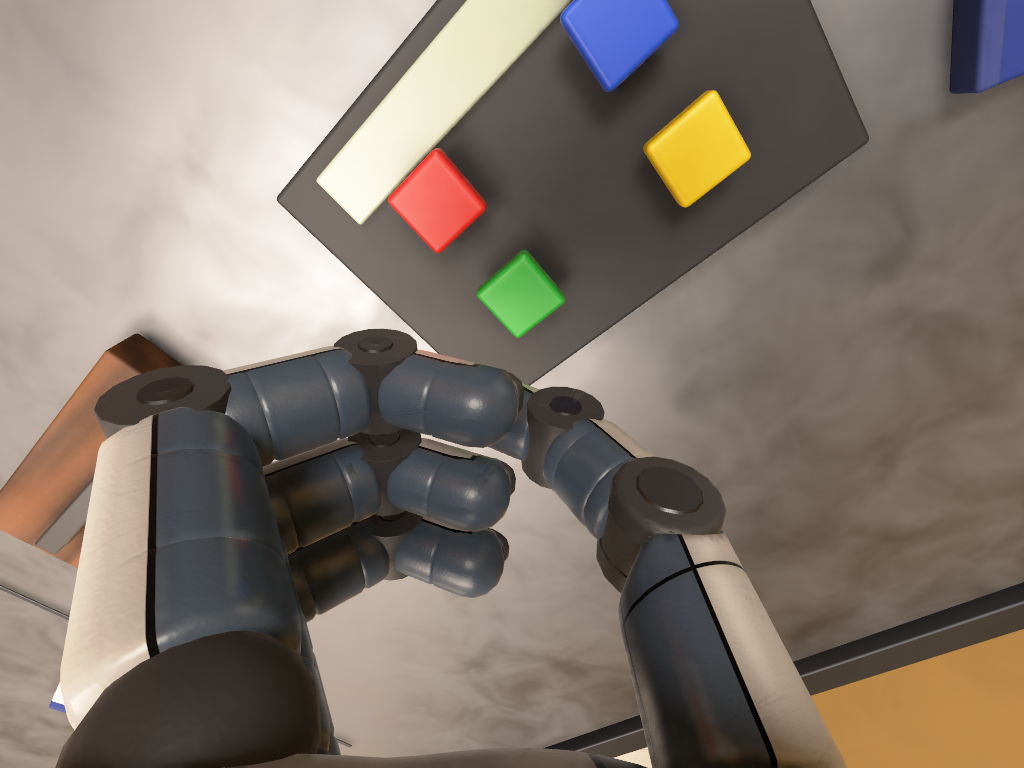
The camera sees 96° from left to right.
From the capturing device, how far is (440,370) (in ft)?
0.278

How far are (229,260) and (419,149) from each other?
11.5 cm

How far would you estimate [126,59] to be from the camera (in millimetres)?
176

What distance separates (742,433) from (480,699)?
0.348 meters

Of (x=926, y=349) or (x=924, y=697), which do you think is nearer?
(x=926, y=349)

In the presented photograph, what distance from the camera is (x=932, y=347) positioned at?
0.751ft

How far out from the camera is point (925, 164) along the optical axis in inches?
7.37

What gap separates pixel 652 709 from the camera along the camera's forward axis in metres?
0.064

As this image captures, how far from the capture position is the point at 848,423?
0.254 metres

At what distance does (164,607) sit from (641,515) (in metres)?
0.069

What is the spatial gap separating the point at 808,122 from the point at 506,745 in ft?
1.861

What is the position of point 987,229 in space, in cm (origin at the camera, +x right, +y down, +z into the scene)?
(20.7, -6.7, 19.9)

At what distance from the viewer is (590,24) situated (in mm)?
135

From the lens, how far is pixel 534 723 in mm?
445

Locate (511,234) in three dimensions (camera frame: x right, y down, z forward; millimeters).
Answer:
(0, -59, 183)

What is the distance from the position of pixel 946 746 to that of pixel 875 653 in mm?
1573

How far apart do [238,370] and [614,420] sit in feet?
0.684

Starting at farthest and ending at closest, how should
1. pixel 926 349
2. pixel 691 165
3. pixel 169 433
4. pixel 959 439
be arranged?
pixel 959 439, pixel 926 349, pixel 691 165, pixel 169 433

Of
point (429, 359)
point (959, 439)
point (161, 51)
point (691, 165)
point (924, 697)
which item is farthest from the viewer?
point (924, 697)

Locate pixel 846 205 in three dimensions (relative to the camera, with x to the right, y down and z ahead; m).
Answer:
(0.143, -0.076, 0.196)

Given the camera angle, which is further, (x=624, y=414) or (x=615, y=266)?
(x=624, y=414)

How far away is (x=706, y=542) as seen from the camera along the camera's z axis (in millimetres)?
78

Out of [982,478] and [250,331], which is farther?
[982,478]
